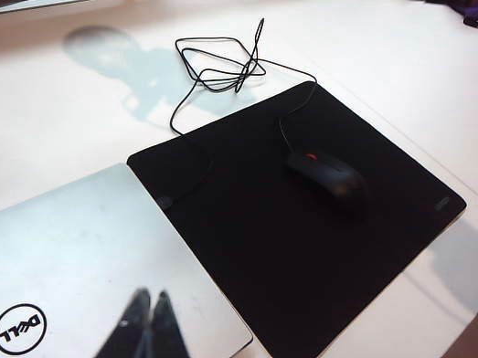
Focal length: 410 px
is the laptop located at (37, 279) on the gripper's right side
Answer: No
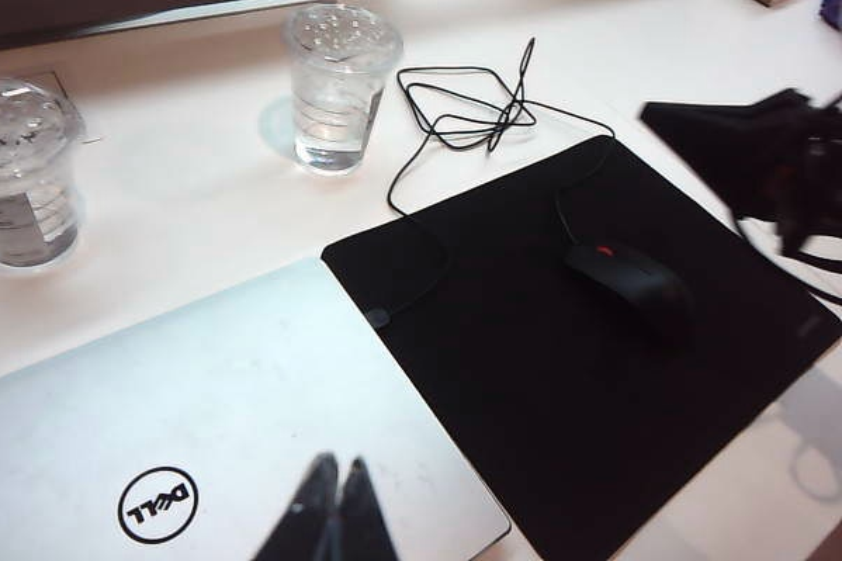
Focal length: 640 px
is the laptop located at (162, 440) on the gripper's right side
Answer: No
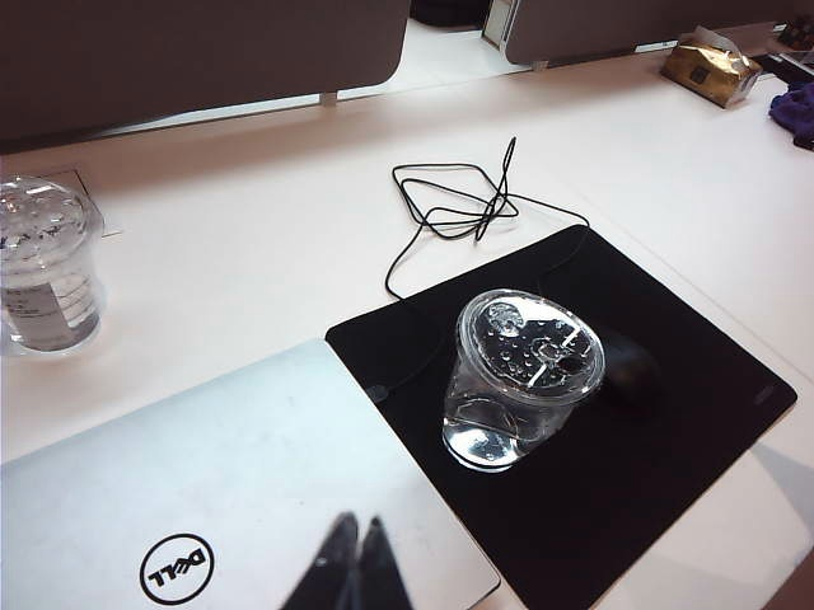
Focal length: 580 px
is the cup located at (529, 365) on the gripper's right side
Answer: Yes
